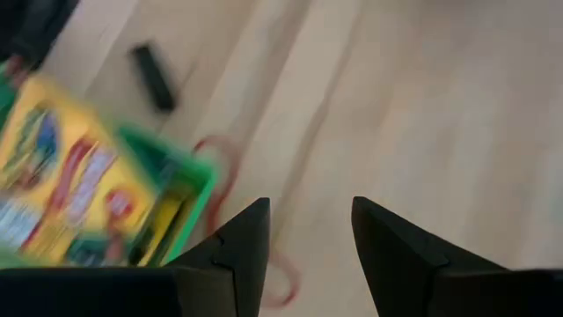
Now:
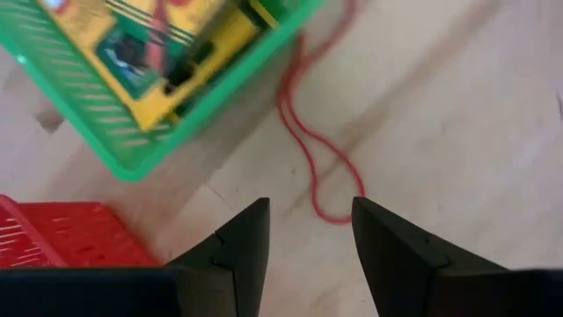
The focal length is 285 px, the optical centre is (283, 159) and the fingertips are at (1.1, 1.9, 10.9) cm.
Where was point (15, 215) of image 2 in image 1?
out of view
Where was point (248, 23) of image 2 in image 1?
[175, 203]
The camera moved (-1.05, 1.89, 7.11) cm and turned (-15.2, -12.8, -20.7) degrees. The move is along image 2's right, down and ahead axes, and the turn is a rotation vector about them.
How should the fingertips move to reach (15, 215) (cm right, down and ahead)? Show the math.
Same point in image 1: out of view, so can't triangulate
Depth by eye ≈ 12.4 cm
Right of the camera ≈ -11.8 cm
Down from the camera ≈ 2.5 cm
Offset = (right, down, depth) - fingertips = (-11.8, 2.5, 12.4) - (1.1, 1.9, 10.9) = (-12.9, 0.6, 1.5) cm
Between the fingers? no
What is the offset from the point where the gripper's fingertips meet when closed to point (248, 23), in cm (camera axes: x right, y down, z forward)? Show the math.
Same point in image 1: (175, 203)
Lens distortion: small
With the camera's turn undone = (175, 203) rotated by (15.2, 12.8, 20.7) degrees = (247, 100)
Shift in y = 100 - 23 = 77 px
Pixels from centre = 100 - 159 = -59 px
Depth = (focal length · move down - pixels from centre · move ahead) / shift = (285 · 1.89 - (-59) · 7.11) / 77 = (538.65 - (-419.49)) / 77 = 958.14 / 77 = 12.4 cm
Right of the camera = (x - centre x) · depth / focal length = (248 - 283) · 12.4 / 285 = -1.5 cm
Down from the camera = (y - centre y) · depth / focal length = (23 - 159) · 12.4 / 285 = -5.9 cm
Offset = (right, down, depth) - fingertips = (-1.5, -5.9, 12.4) - (1.1, 1.9, 10.9) = (-2.6, -7.8, 1.5) cm
Between the fingers? no
